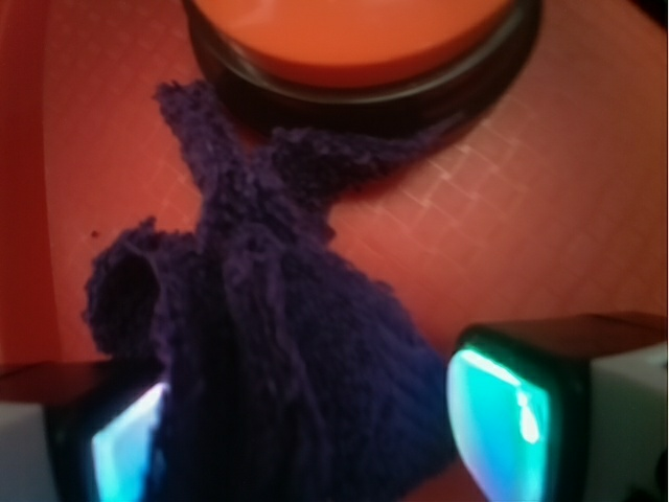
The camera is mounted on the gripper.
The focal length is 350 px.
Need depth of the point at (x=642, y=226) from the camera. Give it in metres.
Its depth is about 0.080 metres.
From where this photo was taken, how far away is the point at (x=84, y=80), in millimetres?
Approximately 101 millimetres.
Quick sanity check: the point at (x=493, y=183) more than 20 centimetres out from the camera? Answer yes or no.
No
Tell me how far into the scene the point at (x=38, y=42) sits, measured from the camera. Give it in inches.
Approximately 4.0 inches.
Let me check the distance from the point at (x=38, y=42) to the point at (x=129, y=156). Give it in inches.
Close to 2.2 inches.
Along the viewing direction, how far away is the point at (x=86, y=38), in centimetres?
Roughly 10.1 centimetres.
